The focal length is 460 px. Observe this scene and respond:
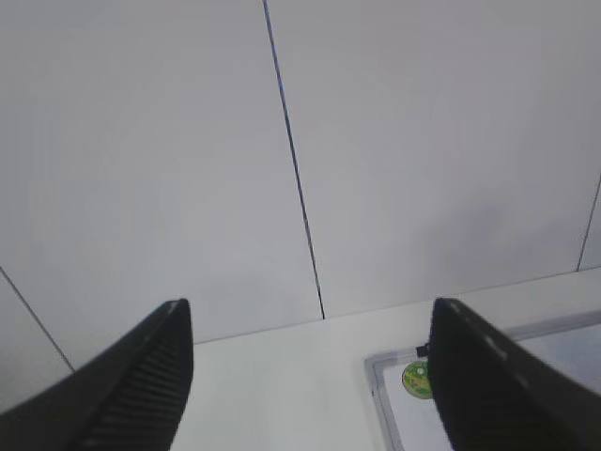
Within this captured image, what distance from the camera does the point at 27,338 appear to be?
0.687 metres

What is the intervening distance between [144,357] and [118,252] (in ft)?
1.832

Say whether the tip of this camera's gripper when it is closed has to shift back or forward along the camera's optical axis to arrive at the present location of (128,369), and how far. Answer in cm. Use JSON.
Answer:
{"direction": "back", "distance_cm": 3.6}

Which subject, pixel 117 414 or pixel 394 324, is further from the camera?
pixel 394 324

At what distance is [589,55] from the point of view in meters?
0.515

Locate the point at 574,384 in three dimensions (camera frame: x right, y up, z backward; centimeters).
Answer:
(4.6, -2.9, -7.9)

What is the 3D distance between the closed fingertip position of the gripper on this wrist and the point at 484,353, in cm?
4.6

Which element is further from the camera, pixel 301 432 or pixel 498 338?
pixel 301 432

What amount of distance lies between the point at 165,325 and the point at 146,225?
1.683 feet

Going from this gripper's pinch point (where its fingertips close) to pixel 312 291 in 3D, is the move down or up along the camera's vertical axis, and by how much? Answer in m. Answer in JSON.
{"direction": "down", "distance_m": 0.087}

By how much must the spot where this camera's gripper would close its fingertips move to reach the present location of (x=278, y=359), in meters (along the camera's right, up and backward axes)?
(-0.034, -0.181, -0.543)

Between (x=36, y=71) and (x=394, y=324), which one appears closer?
(x=36, y=71)

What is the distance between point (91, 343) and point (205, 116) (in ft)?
1.345

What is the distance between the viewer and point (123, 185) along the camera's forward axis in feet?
1.815

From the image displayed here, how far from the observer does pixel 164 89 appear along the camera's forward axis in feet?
1.617

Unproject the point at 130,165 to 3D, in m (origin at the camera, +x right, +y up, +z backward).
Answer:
(-0.197, 0.052, -0.540)

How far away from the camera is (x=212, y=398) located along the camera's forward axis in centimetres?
62.8

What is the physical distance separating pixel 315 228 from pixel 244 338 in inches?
8.62

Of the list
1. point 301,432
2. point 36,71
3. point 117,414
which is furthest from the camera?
point 301,432

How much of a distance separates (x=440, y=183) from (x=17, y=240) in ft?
1.767

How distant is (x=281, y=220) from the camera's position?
23.64 inches

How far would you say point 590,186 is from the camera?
2.028ft

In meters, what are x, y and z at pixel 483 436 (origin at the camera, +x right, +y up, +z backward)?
(0.034, -0.043, -0.088)

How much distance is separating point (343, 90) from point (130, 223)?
1.015 feet

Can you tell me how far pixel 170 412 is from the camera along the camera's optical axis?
0.343ft

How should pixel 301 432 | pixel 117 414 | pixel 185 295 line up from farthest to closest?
pixel 185 295 > pixel 301 432 > pixel 117 414

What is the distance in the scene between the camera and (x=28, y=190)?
1.795ft
